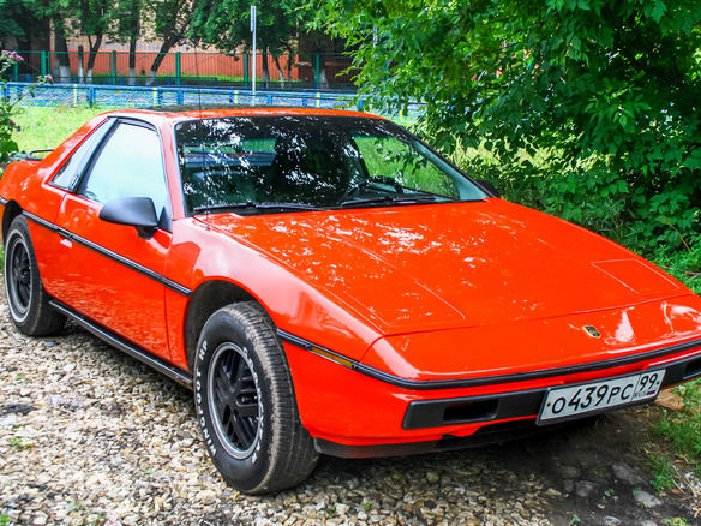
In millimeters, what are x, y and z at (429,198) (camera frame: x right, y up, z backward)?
(383, 313, -3847)

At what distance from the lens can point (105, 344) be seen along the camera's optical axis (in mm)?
4729

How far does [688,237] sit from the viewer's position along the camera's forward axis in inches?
229

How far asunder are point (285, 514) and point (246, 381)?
0.49 metres

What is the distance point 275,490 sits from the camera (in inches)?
114

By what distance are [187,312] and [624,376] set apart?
168 centimetres

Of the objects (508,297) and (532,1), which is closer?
(508,297)

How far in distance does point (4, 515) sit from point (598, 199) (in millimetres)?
4574

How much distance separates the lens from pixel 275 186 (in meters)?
3.54

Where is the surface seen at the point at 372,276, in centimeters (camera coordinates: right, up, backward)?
(8, -5, -278)

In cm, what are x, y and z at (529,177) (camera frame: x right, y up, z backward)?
(149, 71, -651)

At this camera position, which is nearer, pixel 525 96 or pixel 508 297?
pixel 508 297

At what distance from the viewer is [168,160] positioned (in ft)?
11.6

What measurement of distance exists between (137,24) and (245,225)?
4411 cm

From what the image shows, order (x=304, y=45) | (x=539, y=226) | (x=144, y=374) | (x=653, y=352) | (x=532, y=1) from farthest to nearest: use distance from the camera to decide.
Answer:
(x=304, y=45)
(x=532, y=1)
(x=144, y=374)
(x=539, y=226)
(x=653, y=352)

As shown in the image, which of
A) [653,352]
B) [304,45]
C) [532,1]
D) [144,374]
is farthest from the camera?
[304,45]

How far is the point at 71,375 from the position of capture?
4.22 metres

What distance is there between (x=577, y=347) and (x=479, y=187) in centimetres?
167

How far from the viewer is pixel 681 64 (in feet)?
19.3

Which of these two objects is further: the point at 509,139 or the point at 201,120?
the point at 509,139

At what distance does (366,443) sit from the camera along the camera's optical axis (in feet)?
8.32

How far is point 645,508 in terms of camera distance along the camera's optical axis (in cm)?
294

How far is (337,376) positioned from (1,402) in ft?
7.09
